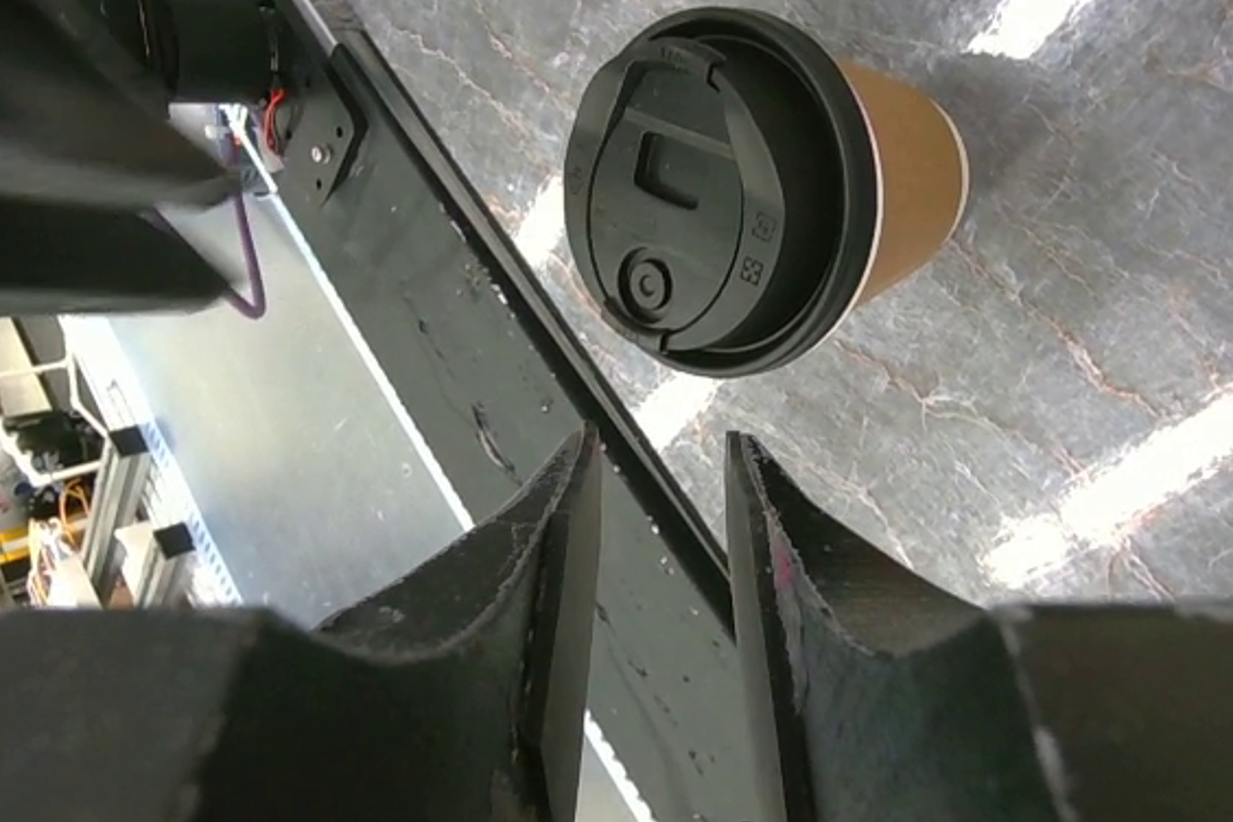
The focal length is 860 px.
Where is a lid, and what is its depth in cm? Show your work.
Pixel: (718, 151)
Edges: (721, 9), (721, 374)
Size in the image = 374 - 9 = 365 px
Real size ≈ 8.5 cm
Distance = focal length * real size / size in the image = 860 * 8.5 / 365 = 20.0 cm
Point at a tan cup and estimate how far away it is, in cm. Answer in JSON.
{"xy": [923, 162], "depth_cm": 22.3}
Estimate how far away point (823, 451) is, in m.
0.317
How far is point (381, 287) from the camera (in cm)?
48.3
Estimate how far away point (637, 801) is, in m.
0.423
